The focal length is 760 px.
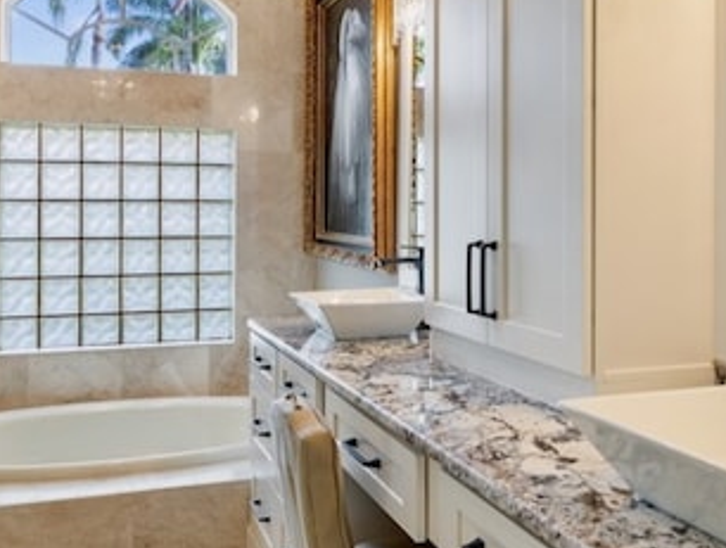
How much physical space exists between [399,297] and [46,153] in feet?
7.39

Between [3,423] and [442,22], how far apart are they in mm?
2846

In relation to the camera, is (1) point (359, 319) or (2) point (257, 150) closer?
(1) point (359, 319)

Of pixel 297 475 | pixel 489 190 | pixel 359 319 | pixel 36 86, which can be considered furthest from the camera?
pixel 36 86

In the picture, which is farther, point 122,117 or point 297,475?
point 122,117

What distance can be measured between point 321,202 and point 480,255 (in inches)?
87.4

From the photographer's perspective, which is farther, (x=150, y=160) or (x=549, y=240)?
(x=150, y=160)

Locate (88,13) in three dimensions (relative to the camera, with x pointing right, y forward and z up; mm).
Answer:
(-1440, 3868, 1374)

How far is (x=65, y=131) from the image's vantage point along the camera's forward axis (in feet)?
12.8

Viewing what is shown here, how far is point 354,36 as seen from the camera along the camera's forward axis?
344 cm

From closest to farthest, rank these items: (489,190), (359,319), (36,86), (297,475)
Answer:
1. (297,475)
2. (489,190)
3. (359,319)
4. (36,86)

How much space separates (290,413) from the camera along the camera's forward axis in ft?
5.25

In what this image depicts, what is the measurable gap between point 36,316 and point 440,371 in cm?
268

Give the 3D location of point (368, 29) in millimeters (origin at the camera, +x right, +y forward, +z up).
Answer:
(25, 3249, 1074)

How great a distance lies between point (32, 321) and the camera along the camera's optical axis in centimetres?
395

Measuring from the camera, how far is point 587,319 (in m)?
1.50

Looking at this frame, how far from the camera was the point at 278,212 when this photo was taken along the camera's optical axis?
4191 mm

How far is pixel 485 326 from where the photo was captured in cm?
184

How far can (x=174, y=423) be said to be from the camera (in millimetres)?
3925

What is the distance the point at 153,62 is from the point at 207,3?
0.45 m

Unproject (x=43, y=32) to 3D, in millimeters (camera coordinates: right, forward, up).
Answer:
(-1645, 3801, 1251)

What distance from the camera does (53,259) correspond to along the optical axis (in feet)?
13.0

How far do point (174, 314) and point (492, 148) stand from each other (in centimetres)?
282
